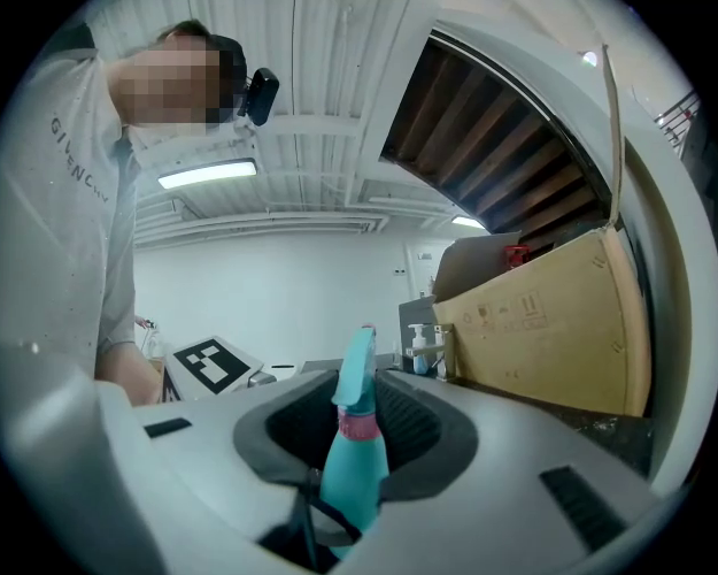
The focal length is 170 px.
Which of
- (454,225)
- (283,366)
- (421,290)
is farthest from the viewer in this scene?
(454,225)

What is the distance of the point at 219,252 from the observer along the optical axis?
2296mm

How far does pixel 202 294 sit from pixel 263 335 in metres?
1.211

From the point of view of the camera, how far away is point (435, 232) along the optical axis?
305.0cm

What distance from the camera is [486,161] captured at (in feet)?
3.859

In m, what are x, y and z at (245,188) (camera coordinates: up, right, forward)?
(1.342, -1.527, 1.894)

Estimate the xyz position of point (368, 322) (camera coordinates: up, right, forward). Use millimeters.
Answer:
(-517, 135, 2513)

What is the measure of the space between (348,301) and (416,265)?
1.320 meters

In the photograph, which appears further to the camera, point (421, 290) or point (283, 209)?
point (421, 290)

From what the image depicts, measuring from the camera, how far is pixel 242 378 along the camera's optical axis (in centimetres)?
12.5

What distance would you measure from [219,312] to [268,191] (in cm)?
187.8

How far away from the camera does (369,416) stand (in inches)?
3.70

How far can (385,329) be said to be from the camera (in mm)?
2543

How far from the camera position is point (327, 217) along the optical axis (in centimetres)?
230.9

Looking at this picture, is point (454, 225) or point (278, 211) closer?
point (278, 211)

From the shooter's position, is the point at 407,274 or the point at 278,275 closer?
the point at 278,275

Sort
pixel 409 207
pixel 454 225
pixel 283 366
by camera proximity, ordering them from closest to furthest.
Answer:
1. pixel 283 366
2. pixel 409 207
3. pixel 454 225

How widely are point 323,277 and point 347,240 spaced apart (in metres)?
0.716

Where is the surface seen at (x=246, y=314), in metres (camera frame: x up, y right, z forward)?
(-0.388, -1.613, 2.209)

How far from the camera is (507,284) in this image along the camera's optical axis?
281mm

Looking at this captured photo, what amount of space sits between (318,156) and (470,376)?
227.7 cm

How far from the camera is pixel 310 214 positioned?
7.280 ft

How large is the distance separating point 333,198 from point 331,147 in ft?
2.811
